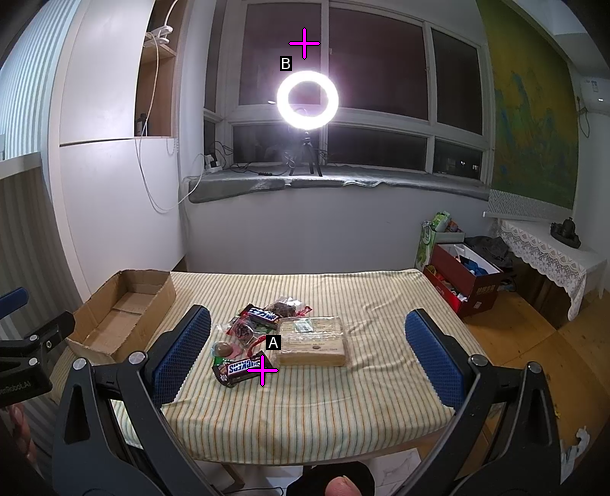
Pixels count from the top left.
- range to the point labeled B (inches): 49.4
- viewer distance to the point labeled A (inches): 11.7
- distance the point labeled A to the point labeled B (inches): 74.1
